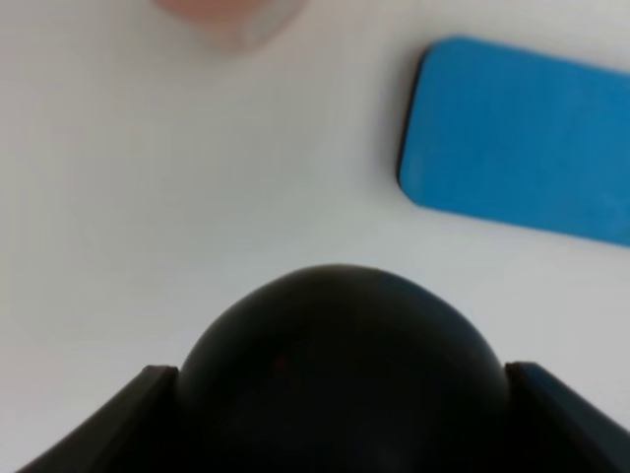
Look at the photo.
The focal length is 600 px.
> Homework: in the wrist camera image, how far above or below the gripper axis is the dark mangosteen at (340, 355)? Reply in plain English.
The up/down move of the end effector in its own frame that lines it up with the dark mangosteen at (340, 355) is 2.9 cm up.
